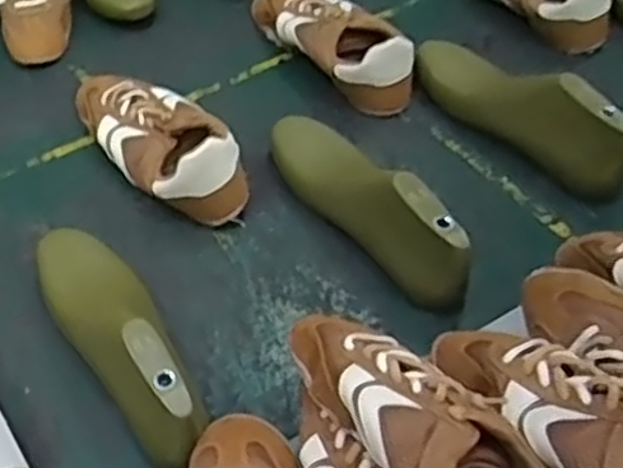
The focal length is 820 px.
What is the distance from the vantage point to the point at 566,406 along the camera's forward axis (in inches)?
21.47

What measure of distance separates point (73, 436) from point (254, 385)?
154 mm

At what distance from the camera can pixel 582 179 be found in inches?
34.66

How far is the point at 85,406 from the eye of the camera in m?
0.655

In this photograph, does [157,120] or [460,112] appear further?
[460,112]

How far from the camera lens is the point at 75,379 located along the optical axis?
26.29 inches

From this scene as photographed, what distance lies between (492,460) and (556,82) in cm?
45.9

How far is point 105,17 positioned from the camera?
3.283 ft

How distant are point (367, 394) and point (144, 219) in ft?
1.138

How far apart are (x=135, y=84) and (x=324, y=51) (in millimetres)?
210

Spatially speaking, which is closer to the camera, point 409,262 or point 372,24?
point 409,262

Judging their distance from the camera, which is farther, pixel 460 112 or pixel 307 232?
pixel 460 112

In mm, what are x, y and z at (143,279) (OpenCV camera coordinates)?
(-153, 42, 737)

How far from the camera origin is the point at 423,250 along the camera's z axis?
2.400ft

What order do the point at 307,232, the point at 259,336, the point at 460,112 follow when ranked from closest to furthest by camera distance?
the point at 259,336 → the point at 307,232 → the point at 460,112

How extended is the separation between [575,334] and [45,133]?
0.561 m

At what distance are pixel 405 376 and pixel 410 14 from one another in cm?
66.4

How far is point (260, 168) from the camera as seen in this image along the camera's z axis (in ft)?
2.842

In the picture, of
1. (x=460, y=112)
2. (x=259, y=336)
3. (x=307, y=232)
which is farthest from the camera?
(x=460, y=112)

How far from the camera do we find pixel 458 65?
36.91 inches

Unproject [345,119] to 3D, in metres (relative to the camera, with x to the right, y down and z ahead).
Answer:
(0.035, -0.126, 0.933)

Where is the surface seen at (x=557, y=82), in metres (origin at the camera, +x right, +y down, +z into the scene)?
(0.231, -0.146, 0.855)

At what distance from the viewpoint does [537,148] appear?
891 millimetres
